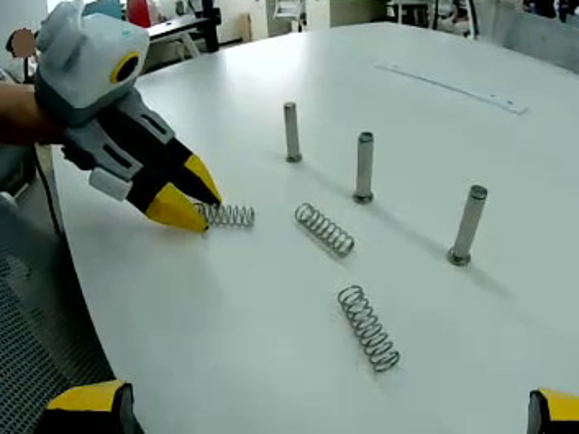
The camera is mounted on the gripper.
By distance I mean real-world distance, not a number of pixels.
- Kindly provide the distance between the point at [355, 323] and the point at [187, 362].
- 98 millimeters.
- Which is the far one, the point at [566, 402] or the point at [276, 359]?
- The point at [276, 359].
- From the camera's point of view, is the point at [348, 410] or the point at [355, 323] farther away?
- The point at [355, 323].
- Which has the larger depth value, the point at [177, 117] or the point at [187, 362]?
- The point at [177, 117].
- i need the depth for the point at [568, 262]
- 201 millimeters.
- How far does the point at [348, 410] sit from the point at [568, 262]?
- 199 millimeters.
